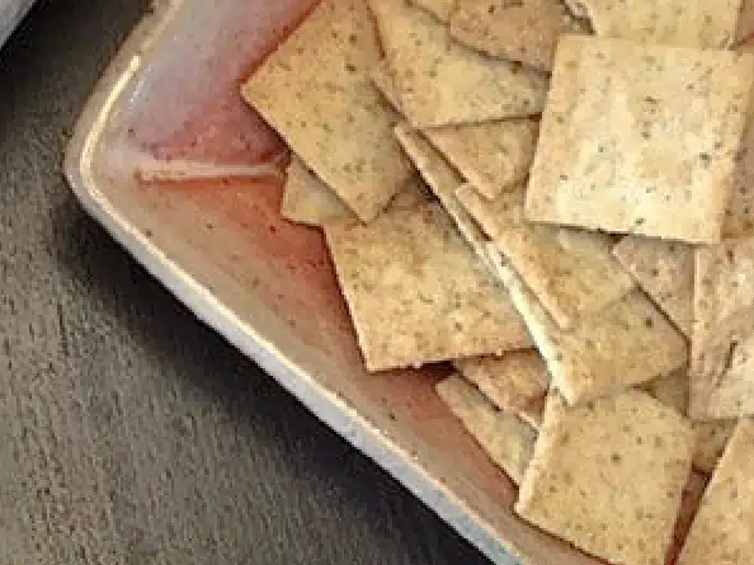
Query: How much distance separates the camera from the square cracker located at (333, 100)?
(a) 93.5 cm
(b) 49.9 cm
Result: (b)
